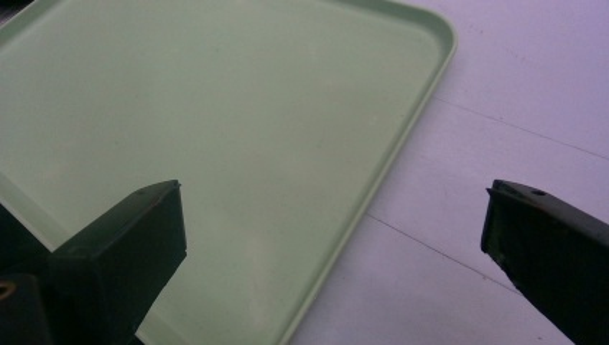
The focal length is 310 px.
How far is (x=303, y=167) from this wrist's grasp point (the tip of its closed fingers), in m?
0.090

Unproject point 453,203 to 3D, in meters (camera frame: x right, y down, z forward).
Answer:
(0.087, 0.018, 0.181)

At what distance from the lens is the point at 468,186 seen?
18.5cm

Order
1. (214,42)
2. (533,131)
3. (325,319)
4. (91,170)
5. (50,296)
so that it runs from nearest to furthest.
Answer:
(50,296) → (325,319) → (533,131) → (91,170) → (214,42)

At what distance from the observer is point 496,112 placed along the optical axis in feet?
0.670

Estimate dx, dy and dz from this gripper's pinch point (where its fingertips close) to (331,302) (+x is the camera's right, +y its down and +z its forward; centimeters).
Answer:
(0.6, 6.3, 5.3)

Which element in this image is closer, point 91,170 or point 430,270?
point 430,270

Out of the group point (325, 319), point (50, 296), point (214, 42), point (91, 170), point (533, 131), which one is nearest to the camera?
point (50, 296)

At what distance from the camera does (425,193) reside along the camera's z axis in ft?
0.610

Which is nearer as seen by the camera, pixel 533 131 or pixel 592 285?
pixel 592 285

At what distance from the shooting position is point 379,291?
16.5cm

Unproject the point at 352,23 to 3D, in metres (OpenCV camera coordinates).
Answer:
(0.039, -0.120, 0.252)

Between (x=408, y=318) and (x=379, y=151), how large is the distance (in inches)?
3.80

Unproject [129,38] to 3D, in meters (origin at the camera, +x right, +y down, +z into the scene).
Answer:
(-0.159, -0.122, 0.283)

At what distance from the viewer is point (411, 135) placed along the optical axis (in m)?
0.204

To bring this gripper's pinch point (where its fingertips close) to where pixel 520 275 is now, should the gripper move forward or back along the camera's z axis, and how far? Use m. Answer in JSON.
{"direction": "back", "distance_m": 0.032}

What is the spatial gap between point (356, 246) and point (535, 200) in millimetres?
110

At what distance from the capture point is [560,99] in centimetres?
20.3

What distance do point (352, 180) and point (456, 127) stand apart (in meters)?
0.078

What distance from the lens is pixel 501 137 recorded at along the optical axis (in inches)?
7.73

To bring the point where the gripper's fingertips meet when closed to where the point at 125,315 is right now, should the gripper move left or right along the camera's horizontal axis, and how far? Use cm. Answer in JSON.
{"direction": "left", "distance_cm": 4.7}

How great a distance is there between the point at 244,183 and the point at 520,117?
183mm

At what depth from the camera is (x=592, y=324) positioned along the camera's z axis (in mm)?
65

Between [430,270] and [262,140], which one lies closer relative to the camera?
[430,270]

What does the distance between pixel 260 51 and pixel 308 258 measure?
16.9 cm

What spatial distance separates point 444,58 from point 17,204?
12.31 inches

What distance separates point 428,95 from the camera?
203 millimetres
